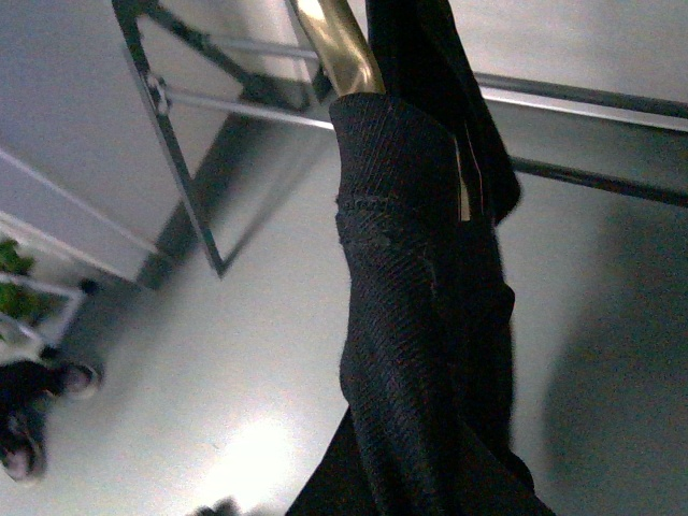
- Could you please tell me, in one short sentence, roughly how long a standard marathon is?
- A standard marathon is about 42.2 kilometres long.
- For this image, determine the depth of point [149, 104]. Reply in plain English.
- The depth is 971 millimetres.
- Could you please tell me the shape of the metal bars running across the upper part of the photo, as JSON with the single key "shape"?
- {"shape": "long and straight"}
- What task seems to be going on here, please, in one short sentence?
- The gripper seems to be holding up a piece of black cloth.
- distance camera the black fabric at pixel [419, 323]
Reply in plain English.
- The camera is 67 millimetres from the black fabric at pixel [419, 323].
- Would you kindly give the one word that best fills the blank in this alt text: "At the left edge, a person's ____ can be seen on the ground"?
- Shoes
